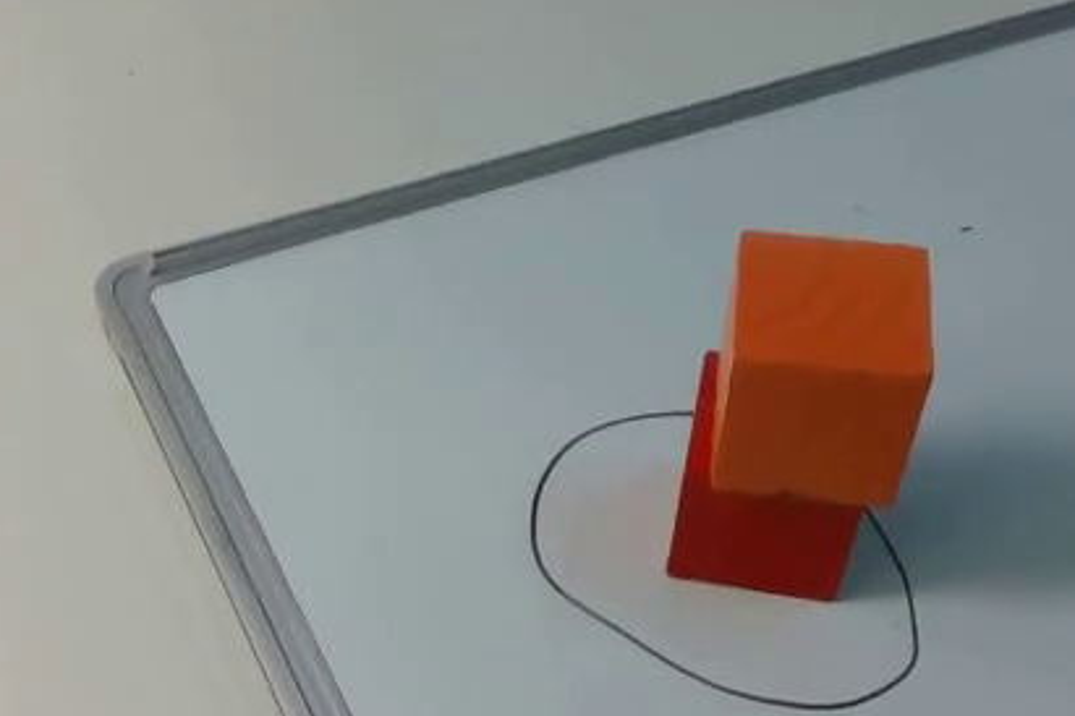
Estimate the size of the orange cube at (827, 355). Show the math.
Real span ≈ 6.9 cm
Edges: (813, 497), (839, 240)
Span in the image = √((839 − 813)² + (497 − 240)²) = 258 px
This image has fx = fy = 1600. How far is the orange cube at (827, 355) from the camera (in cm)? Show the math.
Depth = focal length × real span / span in the image = 1600 × 6.9 / 258 = 42.8 cm
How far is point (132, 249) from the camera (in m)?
0.601
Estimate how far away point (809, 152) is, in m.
0.630
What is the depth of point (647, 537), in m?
0.500
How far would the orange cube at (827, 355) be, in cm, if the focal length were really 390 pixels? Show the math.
Depth = focal length × real span / span in the image = 390 × 6.9 / 258 = 10.4 cm
